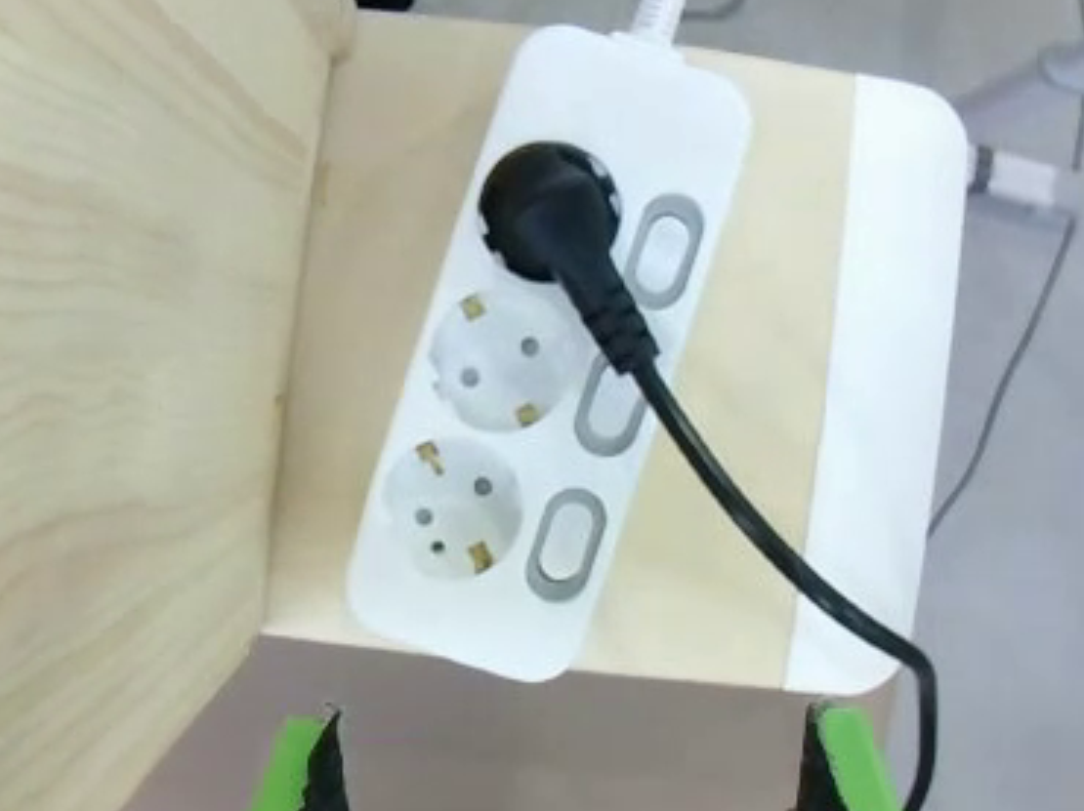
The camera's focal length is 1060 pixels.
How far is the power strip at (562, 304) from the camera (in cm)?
29.7
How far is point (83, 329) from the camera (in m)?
0.155
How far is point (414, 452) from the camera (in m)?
0.288
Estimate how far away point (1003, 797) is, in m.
1.364
